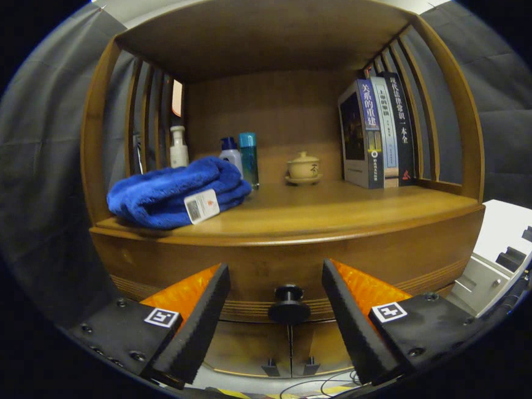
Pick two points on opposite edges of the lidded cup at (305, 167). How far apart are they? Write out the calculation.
Physical size ≈ 7.8 cm
Edge pixels: (286, 169), (319, 167)
Apparent size = sqrt((319 - 286)^2 + (169 - 167)^2) = 33 px
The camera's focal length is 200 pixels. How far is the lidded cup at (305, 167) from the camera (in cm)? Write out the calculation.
Distance from the camera = focal length * physical size / apparent size = 200 * 7.8 / 33 = 47.3 cm
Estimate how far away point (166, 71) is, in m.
0.399
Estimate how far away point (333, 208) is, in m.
0.250
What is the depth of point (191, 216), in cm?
21.8
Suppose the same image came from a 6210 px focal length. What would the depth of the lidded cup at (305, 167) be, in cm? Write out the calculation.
Distance from the camera = focal length * physical size / apparent size = 6210 * 7.8 / 33 = 1467.8 cm
